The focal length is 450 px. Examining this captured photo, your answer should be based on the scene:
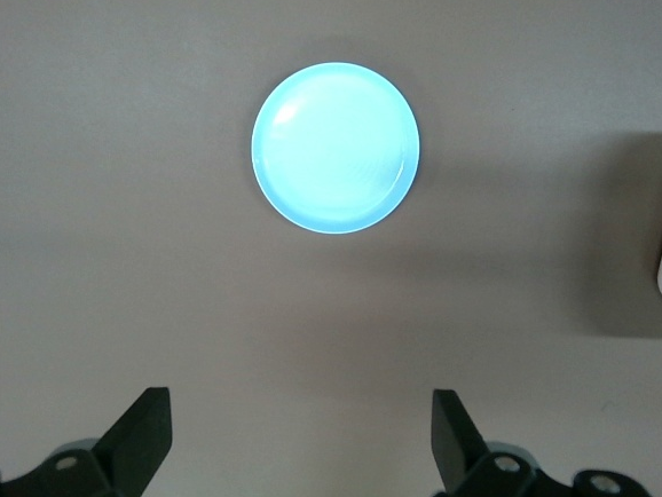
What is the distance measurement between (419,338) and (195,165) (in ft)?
1.139

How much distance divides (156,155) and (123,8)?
0.155 m

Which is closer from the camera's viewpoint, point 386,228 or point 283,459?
point 386,228

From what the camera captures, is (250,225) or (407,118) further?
(250,225)

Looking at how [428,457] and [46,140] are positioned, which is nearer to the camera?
[46,140]

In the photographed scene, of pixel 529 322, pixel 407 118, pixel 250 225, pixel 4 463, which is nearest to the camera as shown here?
pixel 407 118

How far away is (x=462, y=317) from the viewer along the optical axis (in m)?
0.562

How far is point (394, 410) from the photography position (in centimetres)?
59.5

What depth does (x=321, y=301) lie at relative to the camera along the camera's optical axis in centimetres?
55.3

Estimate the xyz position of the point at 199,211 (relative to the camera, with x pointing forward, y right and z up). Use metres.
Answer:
(0.522, -0.155, 0.044)

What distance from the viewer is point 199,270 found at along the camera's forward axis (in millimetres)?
540

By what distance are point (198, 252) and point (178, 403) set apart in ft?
0.697

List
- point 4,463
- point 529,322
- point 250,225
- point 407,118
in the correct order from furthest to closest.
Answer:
1. point 4,463
2. point 529,322
3. point 250,225
4. point 407,118

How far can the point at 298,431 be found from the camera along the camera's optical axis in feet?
1.972

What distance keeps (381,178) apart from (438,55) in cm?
14.6

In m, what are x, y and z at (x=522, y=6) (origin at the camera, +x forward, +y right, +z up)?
(0.472, 0.206, 0.260)

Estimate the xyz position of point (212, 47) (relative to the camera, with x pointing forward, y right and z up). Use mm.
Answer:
(477, -129, 218)

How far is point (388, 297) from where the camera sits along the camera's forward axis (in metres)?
0.553

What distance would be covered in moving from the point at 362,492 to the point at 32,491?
61.6 centimetres

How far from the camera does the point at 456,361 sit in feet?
1.896

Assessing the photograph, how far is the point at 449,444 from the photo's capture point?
12.7 centimetres

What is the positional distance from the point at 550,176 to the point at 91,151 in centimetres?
53.3

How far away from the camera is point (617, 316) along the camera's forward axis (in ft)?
1.857
